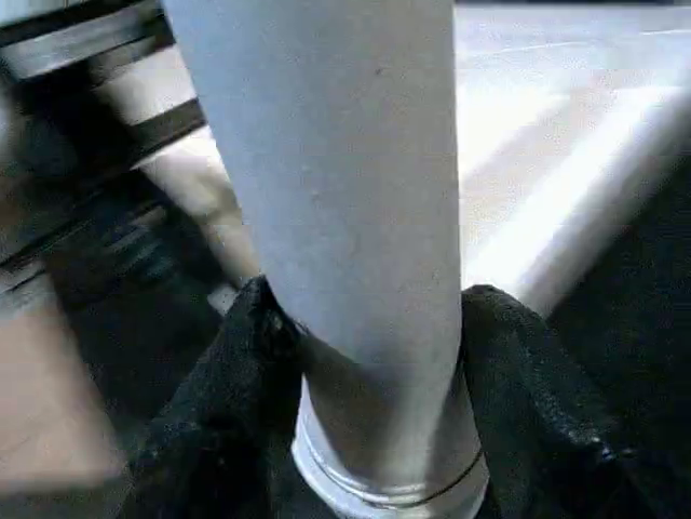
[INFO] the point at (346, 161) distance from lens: 5.9 centimeters.
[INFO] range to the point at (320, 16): 5.0 centimeters.
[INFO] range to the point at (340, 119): 5.6 centimeters.
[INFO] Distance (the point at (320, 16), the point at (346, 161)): 1.8 centimeters.
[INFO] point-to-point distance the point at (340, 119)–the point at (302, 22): 1.2 centimeters.
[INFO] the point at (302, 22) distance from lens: 5.0 centimeters.
